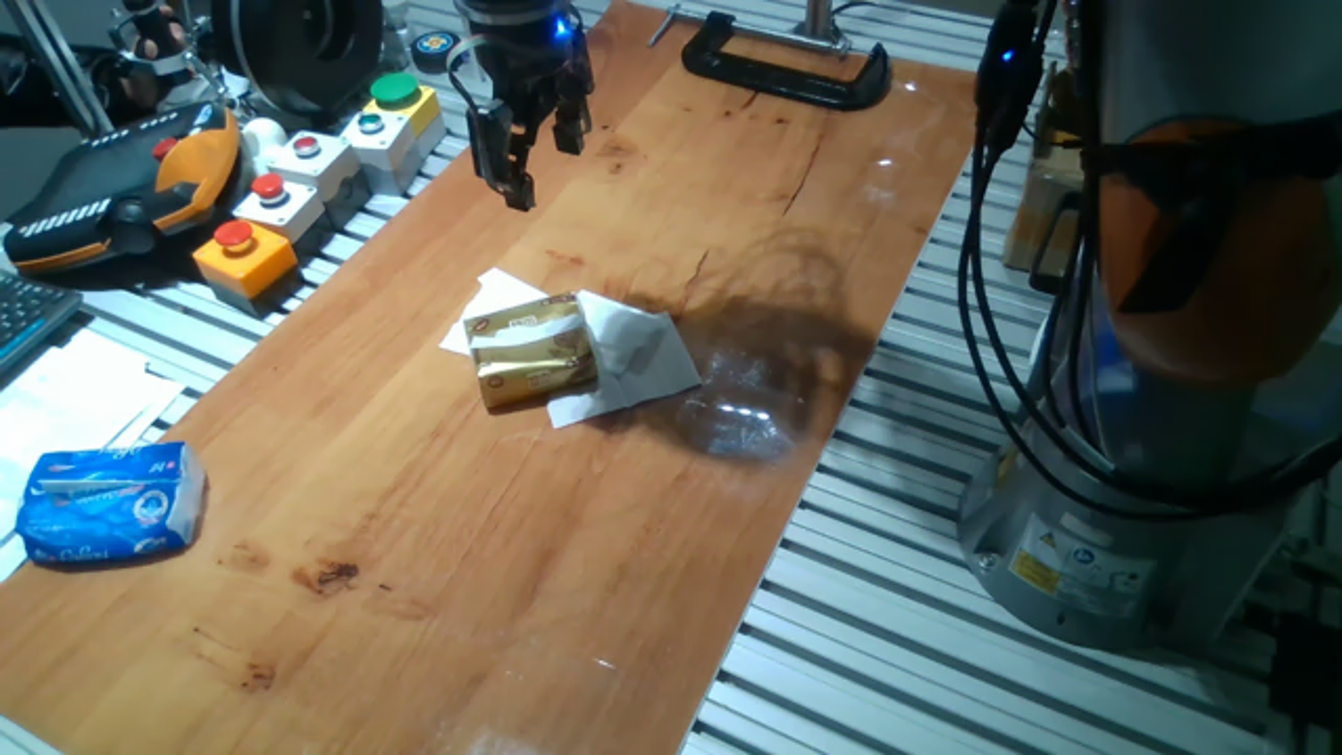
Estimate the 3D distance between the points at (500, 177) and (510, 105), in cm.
5.5
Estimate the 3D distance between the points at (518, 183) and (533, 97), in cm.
7.1
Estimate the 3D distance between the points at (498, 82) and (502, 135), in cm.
4.0
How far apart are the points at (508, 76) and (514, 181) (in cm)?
8.8
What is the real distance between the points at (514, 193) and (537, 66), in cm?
11.0
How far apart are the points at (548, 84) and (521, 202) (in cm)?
9.7
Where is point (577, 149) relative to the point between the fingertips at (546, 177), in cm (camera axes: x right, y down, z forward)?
2.5, -2.9, 2.1
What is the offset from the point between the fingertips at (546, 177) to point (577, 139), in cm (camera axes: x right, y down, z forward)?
2.6, -3.6, 1.2
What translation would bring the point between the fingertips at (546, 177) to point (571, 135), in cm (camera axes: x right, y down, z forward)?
2.1, -4.0, 1.2
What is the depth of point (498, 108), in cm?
73.8
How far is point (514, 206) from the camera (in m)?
0.805
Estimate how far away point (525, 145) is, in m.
0.768
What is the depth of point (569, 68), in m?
0.825
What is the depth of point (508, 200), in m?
0.805
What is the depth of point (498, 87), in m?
0.742
